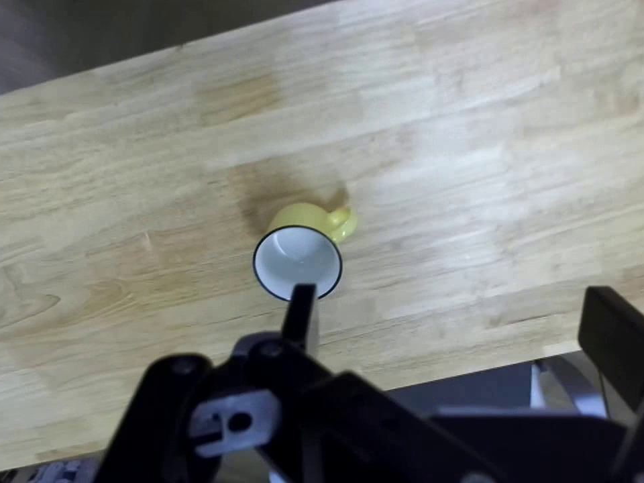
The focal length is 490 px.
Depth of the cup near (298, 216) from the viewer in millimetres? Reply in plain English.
Looks like 545 millimeters.
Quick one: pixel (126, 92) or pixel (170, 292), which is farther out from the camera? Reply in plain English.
That's pixel (170, 292).
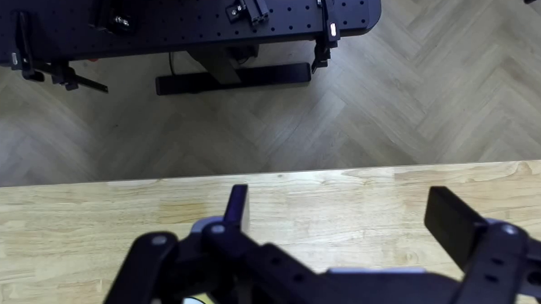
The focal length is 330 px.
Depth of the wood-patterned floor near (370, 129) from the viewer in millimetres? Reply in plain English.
Looks like 1340 millimeters.
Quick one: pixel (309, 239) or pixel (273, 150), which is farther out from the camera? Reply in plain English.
That's pixel (273, 150).
